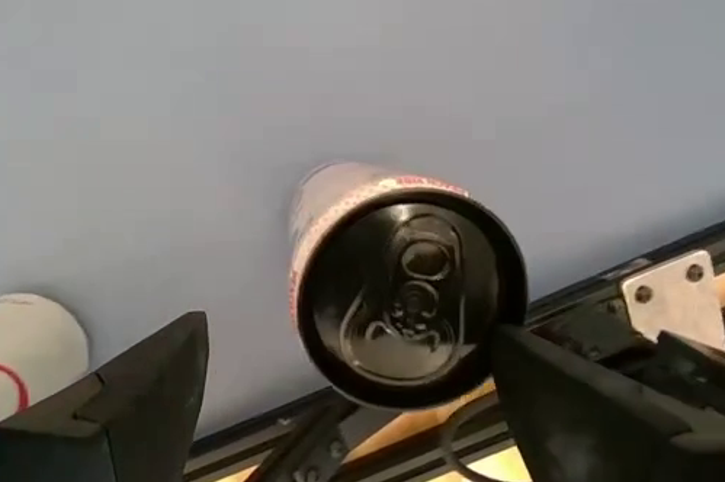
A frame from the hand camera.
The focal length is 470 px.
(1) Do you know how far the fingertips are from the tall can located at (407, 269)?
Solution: roughly 2.1cm
